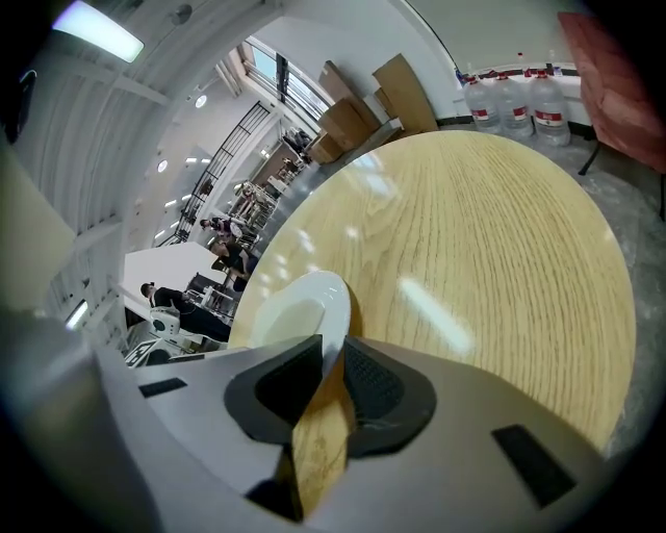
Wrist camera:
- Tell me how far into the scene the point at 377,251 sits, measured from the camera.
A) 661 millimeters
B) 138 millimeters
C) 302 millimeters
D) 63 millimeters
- B
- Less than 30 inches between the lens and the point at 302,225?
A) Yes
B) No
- A
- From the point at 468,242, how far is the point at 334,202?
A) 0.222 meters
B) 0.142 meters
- A
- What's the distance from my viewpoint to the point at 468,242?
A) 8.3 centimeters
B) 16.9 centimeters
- A
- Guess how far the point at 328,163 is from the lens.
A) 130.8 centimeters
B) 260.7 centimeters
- B
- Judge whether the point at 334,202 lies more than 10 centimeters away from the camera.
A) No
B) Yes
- B
